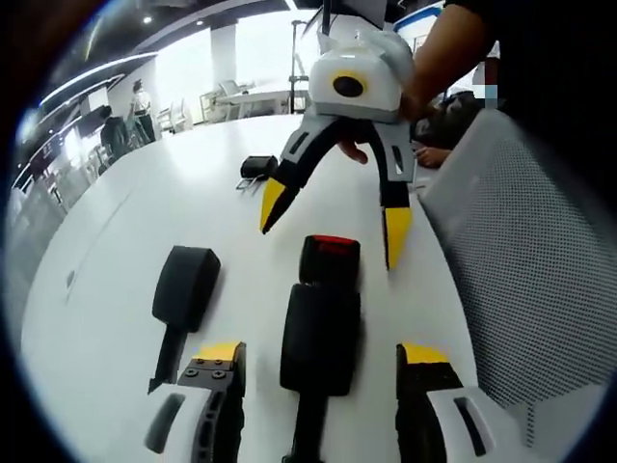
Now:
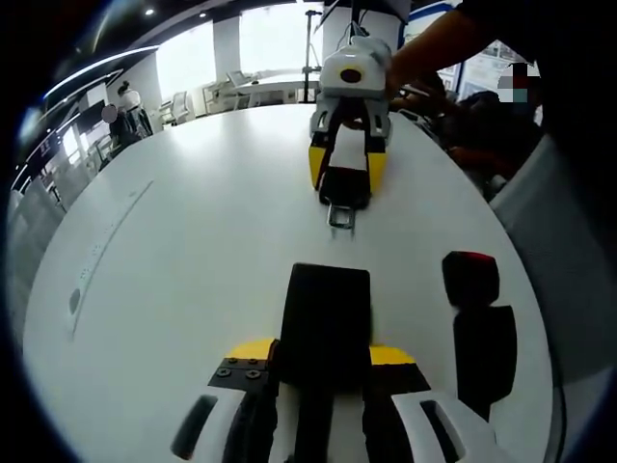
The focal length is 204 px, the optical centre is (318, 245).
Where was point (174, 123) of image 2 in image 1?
[171, 131]
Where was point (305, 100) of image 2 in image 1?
[292, 110]
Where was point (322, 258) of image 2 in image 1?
[213, 241]
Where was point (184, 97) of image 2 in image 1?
[182, 105]
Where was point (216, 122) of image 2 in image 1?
[193, 135]
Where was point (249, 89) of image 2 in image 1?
[239, 98]
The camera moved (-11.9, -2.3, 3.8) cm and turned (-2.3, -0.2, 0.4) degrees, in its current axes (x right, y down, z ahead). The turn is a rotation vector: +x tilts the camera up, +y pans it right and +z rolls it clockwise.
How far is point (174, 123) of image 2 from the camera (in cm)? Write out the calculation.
Same point in image 1: (171, 131)
Lens distortion: too large to triangulate
Estimated depth ≈ 237.2 cm
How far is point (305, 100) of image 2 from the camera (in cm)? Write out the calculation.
Same point in image 1: (292, 110)
Lens distortion: too large to triangulate
Estimated depth ≈ 139.5 cm
